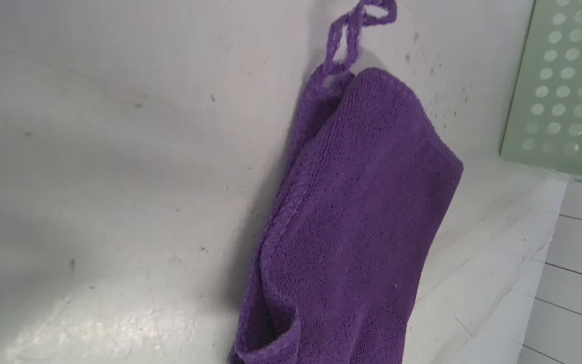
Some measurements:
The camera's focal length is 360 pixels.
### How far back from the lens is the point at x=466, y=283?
~39.3 centimetres

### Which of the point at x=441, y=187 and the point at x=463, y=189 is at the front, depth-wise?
the point at x=441, y=187

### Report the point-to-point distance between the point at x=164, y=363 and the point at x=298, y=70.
~12.6 centimetres

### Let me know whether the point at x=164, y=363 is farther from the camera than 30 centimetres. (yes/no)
no

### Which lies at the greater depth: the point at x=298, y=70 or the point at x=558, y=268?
the point at x=558, y=268

